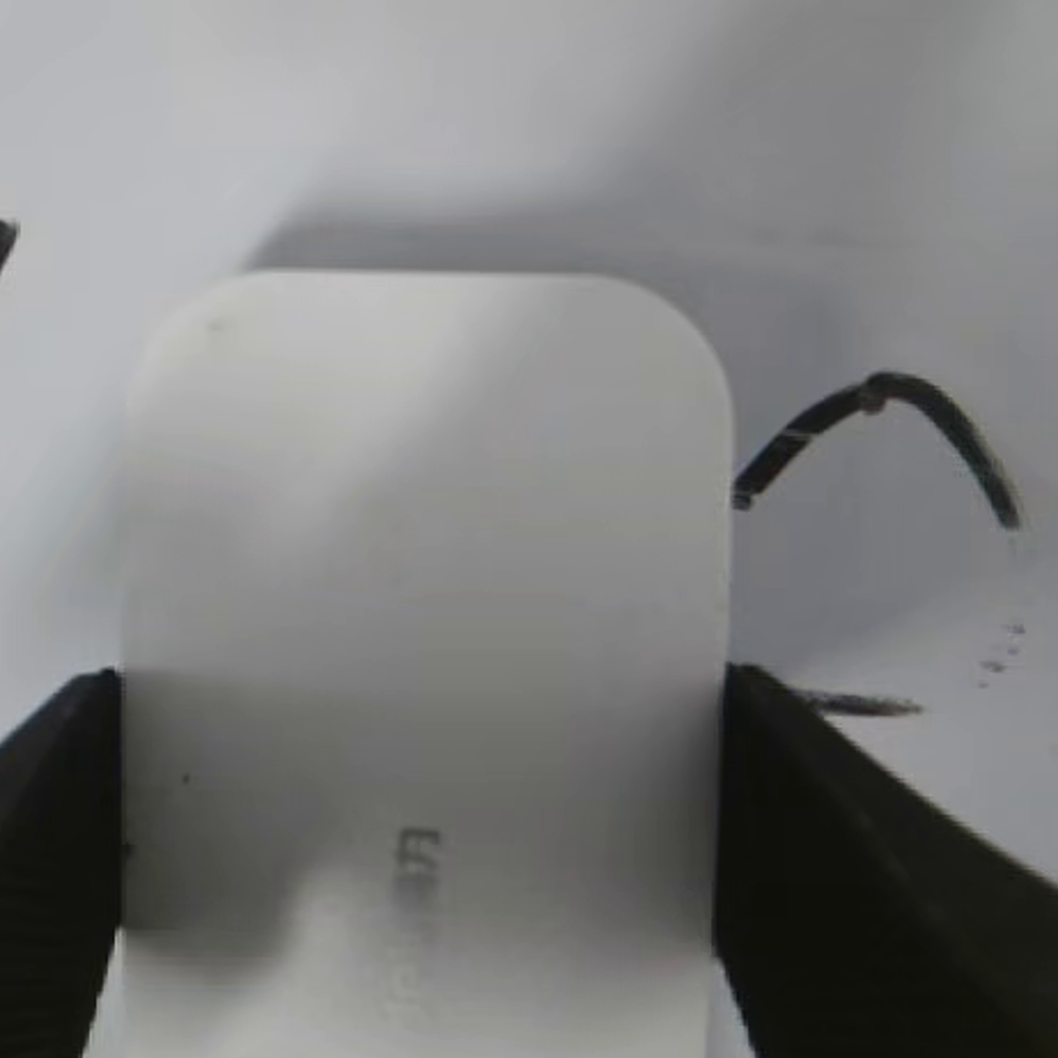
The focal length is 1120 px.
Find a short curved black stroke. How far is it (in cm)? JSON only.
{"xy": [948, 418], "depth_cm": 14.8}
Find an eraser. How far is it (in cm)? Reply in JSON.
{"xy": [421, 529], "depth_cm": 11.3}
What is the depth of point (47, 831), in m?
0.091
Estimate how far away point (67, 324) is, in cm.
14.8
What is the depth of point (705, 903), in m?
0.113
